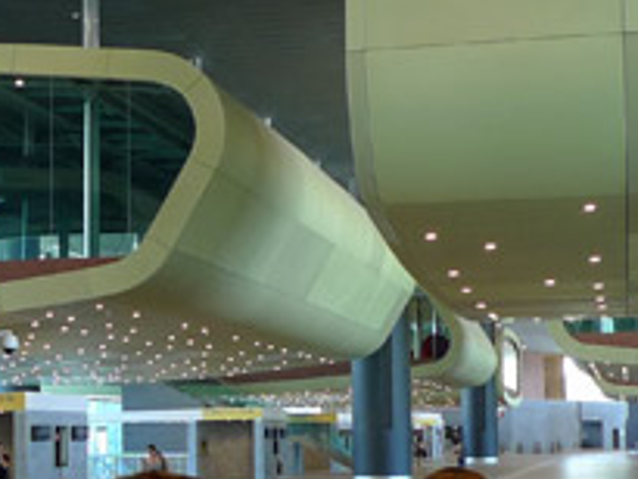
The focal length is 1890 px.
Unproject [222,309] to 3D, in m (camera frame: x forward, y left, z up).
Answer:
(38.35, 1.96, -1.42)

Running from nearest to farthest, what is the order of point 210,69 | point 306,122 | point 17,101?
point 17,101 < point 210,69 < point 306,122

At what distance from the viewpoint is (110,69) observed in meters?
33.9

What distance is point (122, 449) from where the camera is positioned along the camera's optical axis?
232ft

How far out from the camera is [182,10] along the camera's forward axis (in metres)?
39.2

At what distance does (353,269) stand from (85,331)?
894 centimetres

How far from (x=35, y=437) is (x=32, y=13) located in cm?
887

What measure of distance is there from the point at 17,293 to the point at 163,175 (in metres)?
3.35

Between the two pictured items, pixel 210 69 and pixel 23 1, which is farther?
pixel 210 69

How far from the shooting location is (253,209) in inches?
1408

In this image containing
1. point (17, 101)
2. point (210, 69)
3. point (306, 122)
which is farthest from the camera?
point (306, 122)

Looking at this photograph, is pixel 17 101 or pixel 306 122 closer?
pixel 17 101

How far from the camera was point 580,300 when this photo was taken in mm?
29085

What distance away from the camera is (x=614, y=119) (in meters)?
18.1

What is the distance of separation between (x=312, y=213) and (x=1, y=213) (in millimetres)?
8798

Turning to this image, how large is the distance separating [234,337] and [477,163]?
1089 inches

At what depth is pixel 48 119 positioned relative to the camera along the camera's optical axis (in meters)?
34.8

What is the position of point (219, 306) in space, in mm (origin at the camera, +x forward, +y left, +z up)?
(37841, 2001, -1338)

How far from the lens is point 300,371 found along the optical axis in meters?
79.8

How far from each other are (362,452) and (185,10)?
24163 mm

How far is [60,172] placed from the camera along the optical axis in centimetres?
3454

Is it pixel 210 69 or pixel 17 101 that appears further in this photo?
pixel 210 69

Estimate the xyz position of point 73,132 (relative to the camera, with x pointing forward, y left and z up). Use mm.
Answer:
(34724, 4540, 1986)
